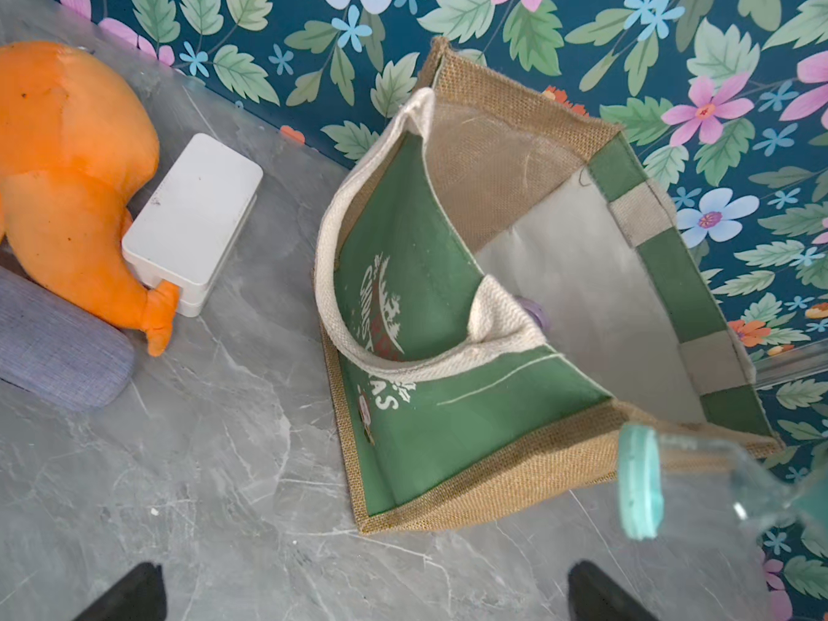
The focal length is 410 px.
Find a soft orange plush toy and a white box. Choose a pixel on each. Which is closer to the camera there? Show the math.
Soft orange plush toy: at (50, 117), depth ~ 28.0 cm
White box: at (177, 242), depth ~ 32.6 cm
Depths: 28.0 < 32.6
Closer to the camera: soft orange plush toy
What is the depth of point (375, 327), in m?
0.26
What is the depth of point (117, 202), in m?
0.32
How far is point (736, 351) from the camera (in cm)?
27.3
